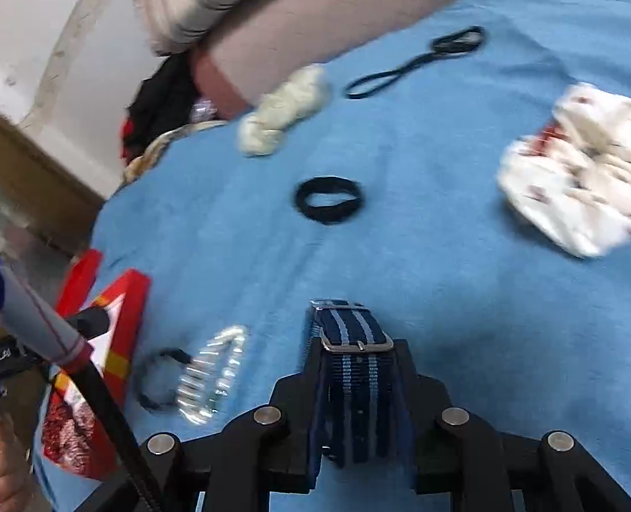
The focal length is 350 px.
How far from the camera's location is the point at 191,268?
1.177 ft

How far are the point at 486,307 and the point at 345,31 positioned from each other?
0.496 metres

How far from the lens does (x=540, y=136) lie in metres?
0.141

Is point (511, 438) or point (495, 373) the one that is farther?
point (495, 373)

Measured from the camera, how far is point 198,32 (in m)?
0.511

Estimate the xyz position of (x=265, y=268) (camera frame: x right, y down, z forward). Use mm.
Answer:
(-39, 10, 268)

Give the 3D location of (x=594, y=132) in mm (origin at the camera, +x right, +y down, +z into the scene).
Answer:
(126, -58, 115)

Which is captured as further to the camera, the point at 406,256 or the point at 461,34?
the point at 461,34

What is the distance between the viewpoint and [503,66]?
0.706 ft

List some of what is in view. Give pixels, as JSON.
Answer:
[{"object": "small black band", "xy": [158, 377]}]

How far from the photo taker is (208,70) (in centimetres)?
58.1

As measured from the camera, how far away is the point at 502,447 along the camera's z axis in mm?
58

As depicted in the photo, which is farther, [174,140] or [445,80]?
[174,140]

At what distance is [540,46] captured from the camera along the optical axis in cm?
18.5

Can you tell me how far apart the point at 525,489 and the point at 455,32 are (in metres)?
0.384

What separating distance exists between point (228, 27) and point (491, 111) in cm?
51.5

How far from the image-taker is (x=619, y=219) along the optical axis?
99mm

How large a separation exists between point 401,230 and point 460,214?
0.037 metres
